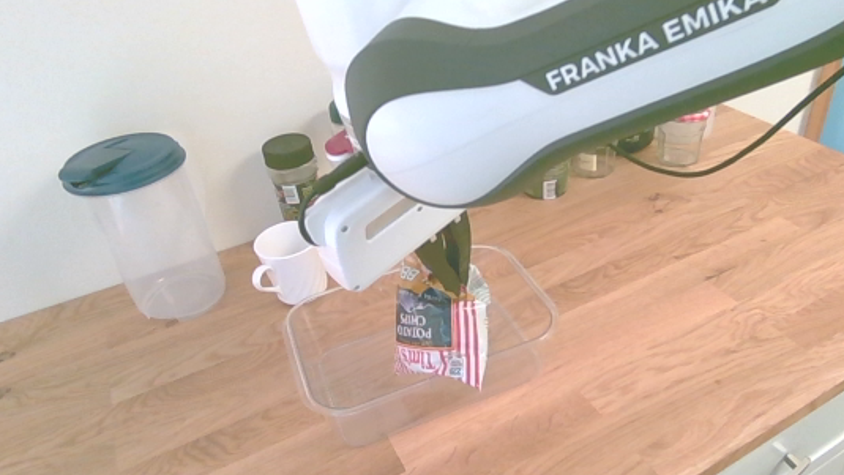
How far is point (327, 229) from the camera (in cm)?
42.9
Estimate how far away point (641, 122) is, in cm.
25.1
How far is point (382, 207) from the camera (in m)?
0.445
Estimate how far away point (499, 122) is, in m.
0.261
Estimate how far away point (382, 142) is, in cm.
28.4
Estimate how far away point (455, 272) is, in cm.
55.7
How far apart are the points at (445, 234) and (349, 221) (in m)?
0.112
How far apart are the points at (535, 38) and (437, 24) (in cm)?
5.2
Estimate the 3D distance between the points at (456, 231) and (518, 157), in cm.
25.9
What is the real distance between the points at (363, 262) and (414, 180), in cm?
17.9
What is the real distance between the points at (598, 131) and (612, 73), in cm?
2.7
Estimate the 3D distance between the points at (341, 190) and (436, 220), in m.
0.090
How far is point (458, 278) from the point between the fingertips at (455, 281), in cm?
2.0
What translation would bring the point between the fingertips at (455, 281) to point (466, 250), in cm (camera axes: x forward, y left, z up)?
-3.3, -1.1, 3.0
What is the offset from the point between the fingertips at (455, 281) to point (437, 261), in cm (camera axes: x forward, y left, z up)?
-5.3, 1.3, 2.0
